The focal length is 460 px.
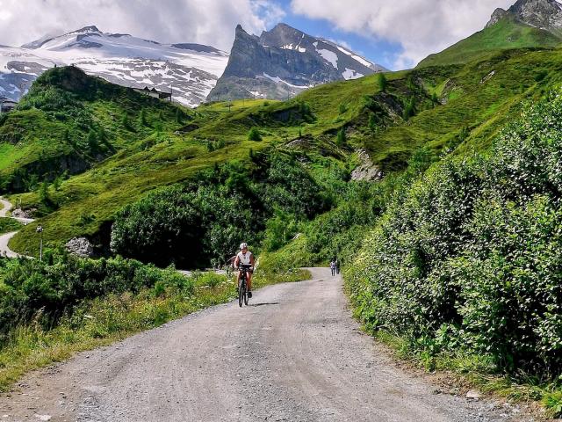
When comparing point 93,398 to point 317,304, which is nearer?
point 93,398

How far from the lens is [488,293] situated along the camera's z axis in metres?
8.16

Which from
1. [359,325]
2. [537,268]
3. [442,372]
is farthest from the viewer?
[359,325]

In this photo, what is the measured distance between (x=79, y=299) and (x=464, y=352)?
4439cm

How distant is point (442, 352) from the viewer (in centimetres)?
1008

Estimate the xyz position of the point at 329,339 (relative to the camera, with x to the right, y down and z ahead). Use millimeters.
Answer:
(1429, 3773, 13555)

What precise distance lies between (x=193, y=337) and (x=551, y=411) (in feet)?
31.9

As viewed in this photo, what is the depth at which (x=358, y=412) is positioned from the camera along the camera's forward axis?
7.57 m

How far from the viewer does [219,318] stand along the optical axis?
17.6 meters

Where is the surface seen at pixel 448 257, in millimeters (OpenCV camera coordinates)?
(3594, 990, 9930)

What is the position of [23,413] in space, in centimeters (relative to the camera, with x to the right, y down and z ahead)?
(-428, 336, 768)

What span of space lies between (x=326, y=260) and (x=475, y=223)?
65.5 metres

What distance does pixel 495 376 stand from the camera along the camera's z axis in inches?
334

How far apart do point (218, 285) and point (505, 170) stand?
81.5 feet

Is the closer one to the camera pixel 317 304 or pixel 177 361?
pixel 177 361

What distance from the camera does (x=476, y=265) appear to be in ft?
28.0

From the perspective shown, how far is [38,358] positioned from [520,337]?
1051 cm

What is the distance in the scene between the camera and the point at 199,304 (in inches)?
872

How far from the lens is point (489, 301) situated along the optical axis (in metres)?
8.02

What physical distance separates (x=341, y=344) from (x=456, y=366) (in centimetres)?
420

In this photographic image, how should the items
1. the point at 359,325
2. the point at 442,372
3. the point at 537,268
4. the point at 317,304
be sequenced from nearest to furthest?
the point at 537,268 < the point at 442,372 < the point at 359,325 < the point at 317,304

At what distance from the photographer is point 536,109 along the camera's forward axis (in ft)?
34.5

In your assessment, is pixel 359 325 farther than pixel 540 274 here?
Yes
